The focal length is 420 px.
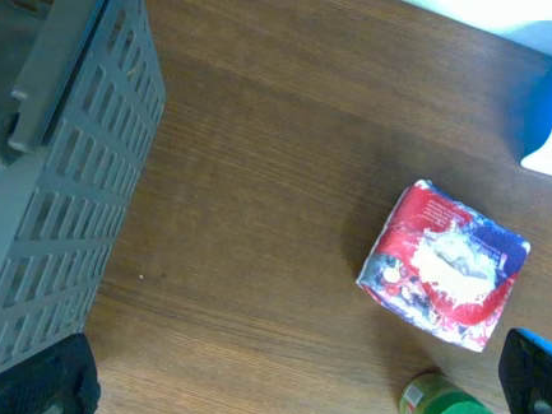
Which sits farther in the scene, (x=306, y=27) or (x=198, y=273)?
(x=306, y=27)

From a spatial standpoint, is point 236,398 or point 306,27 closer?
point 236,398

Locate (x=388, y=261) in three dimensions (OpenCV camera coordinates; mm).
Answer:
(108, 53, 391)

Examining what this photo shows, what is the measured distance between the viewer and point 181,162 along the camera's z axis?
0.45 meters

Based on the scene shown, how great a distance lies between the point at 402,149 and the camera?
45.8cm

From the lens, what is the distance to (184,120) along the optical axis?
454 millimetres

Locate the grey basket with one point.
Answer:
(43, 171)

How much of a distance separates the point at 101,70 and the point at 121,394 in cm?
33.0

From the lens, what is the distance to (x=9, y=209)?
0.17 meters

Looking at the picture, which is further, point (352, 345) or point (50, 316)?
point (352, 345)

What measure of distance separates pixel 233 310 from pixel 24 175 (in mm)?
290

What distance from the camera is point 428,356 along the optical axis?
433 mm

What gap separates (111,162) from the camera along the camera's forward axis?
309 mm

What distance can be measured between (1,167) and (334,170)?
33.1 cm

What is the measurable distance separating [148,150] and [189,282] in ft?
0.47

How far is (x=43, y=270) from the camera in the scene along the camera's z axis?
24.4 cm

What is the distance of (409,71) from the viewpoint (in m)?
0.47

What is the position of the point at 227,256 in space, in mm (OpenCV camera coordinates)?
(-50, 52, 440)
